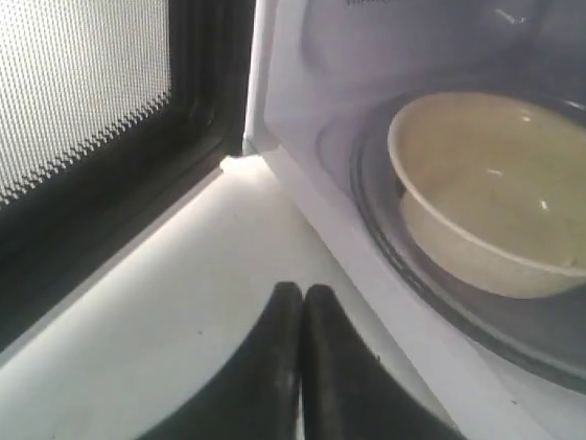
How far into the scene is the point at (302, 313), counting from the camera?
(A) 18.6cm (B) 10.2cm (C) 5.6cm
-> (B) 10.2cm
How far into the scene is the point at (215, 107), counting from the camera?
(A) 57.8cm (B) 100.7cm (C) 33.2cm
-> (C) 33.2cm
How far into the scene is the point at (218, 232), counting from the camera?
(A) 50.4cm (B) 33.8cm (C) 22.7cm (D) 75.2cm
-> (B) 33.8cm
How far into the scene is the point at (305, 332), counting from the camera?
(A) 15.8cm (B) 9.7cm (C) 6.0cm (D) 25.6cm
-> (B) 9.7cm
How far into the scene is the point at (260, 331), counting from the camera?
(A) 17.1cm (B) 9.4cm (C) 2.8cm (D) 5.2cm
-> (B) 9.4cm
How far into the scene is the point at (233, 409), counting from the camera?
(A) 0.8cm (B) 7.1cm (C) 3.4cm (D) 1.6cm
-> (B) 7.1cm
